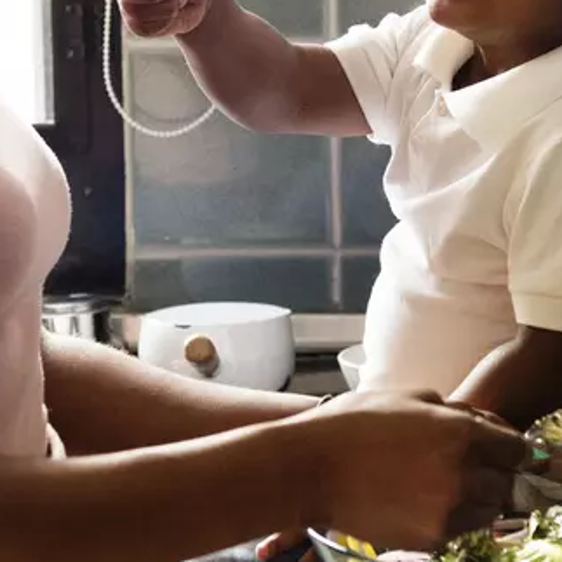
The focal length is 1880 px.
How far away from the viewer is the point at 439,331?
4.74 feet

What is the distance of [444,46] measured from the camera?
5.17 ft

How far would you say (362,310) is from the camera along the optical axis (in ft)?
7.56

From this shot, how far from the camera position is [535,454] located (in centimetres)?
112

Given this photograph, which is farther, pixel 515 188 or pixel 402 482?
pixel 515 188

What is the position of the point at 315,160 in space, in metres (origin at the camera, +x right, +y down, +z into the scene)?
(0.04, -0.15, 2.27)

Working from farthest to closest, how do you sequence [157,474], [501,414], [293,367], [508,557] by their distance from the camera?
[293,367], [501,414], [508,557], [157,474]

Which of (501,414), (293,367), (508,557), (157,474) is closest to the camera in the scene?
(157,474)

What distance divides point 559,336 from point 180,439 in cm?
30

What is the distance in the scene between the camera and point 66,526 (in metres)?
0.86

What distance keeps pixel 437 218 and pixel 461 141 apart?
0.07 metres

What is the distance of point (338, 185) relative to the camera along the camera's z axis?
228 centimetres

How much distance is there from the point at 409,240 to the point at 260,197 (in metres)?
0.82

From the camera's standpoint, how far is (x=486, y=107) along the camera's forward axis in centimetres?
143

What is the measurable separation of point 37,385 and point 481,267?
0.49 metres

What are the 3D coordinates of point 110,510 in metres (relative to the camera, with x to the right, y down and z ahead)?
(-0.08, 0.11, 0.87)

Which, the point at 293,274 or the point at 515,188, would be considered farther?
the point at 293,274

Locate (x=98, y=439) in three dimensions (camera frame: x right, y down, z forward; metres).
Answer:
(-0.12, 0.10, 1.22)

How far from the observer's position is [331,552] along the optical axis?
1070 millimetres

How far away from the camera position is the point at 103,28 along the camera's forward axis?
2.31 m

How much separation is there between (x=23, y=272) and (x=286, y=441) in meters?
0.17

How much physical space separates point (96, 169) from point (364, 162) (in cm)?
34

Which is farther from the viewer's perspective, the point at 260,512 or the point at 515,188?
the point at 515,188
